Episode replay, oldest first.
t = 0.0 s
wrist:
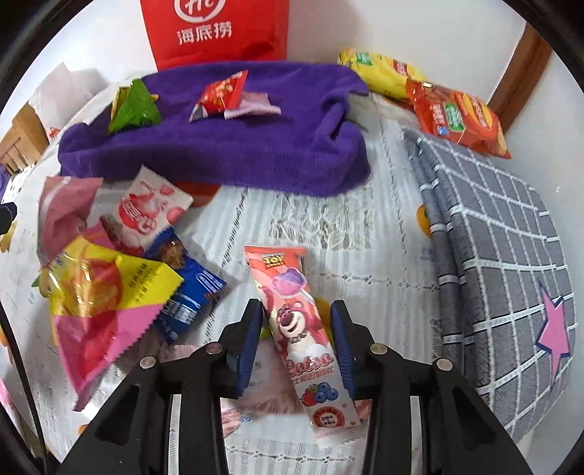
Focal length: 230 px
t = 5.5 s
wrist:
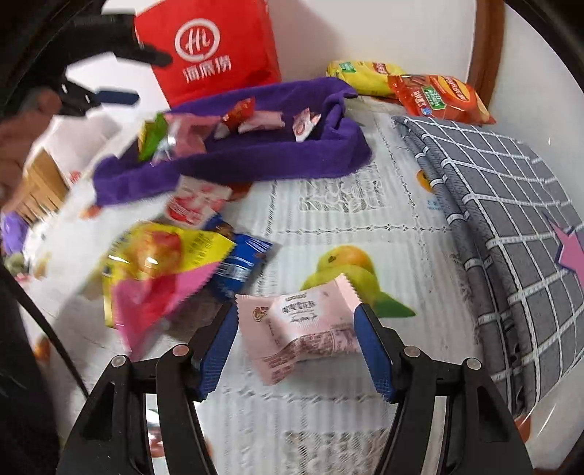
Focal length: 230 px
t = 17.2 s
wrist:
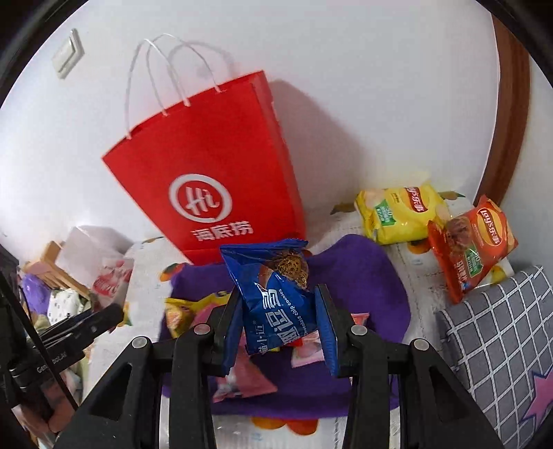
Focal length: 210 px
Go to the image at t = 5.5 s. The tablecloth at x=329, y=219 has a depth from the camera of 18 cm.
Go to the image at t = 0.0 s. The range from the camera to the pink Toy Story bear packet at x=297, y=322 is 10 cm.
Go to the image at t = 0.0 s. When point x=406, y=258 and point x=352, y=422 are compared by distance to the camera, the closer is point x=352, y=422.
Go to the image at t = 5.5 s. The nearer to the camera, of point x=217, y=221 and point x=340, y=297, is point x=340, y=297.
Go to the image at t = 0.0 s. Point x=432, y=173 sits 16 cm from the camera.
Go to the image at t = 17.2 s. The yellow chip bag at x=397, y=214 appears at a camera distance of 30 cm.
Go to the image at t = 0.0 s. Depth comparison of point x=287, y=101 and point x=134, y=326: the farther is point x=287, y=101.
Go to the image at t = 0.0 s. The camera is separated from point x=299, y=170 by 15 cm.
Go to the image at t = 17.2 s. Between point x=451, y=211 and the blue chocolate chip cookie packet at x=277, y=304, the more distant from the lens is point x=451, y=211.
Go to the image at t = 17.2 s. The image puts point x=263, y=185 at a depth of 25 cm.
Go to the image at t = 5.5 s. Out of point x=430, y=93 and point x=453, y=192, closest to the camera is point x=453, y=192.
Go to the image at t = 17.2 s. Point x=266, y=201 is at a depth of 26 cm.
